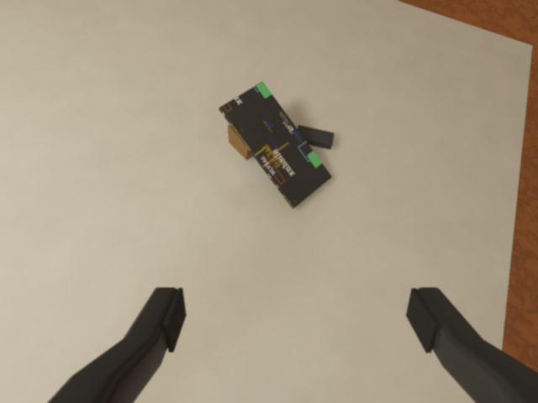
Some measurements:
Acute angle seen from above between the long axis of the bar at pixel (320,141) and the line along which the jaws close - 12°
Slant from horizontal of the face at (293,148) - 21°
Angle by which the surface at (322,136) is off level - 0°
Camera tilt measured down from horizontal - 64°
